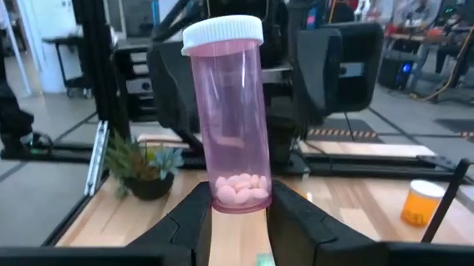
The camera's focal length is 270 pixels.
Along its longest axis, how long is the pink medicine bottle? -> 6.4 cm
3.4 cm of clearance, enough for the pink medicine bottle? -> yes
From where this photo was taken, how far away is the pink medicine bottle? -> 9.0 cm
